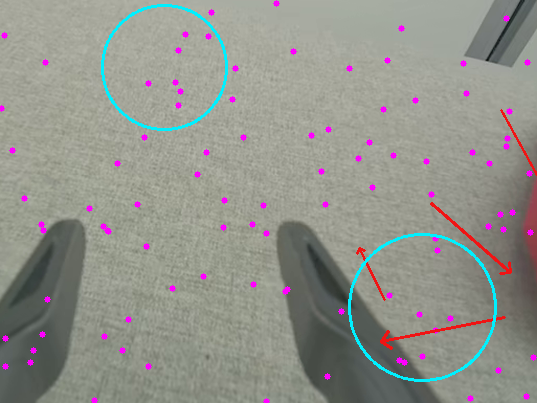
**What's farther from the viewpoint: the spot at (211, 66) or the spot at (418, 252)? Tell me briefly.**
The spot at (211, 66) is further away.

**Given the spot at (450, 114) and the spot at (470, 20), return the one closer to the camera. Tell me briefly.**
The spot at (450, 114), I think.

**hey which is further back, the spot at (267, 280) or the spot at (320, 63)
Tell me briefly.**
The more distant is the spot at (320, 63).

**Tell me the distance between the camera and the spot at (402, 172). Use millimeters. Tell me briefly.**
Somewhere near 237 mm.

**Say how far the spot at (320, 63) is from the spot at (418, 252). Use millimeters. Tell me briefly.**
Roughly 157 mm.

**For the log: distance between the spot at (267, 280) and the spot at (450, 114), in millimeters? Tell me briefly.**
About 174 mm apart.

